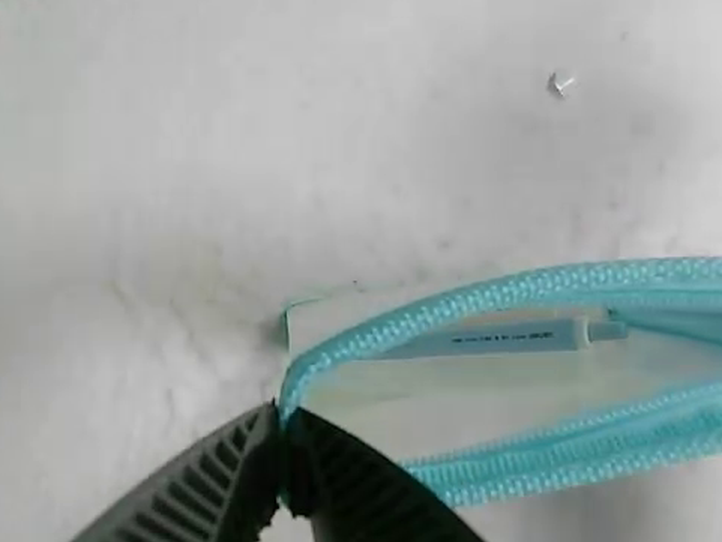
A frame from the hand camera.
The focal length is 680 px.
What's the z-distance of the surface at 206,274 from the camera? 301 mm
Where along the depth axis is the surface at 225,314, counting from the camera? 300 mm
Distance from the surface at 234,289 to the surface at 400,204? 84 mm
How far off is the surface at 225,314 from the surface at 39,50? 150 mm
